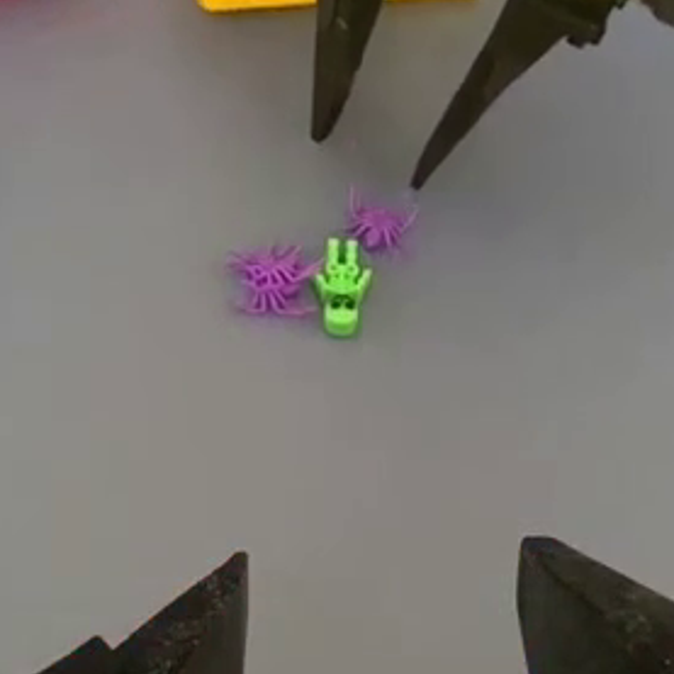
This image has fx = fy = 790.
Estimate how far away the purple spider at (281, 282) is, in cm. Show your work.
Real size ~ 2.3 cm
Edge pixels: (239, 282), (307, 282)
Apparent size = 307 - 239 = 68 px
Distance from the camera = focal length * real size / apparent size = 790 * 2.3 / 68 = 26.7 cm
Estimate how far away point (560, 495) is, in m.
0.252
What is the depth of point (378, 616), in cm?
23.2
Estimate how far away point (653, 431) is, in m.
0.264
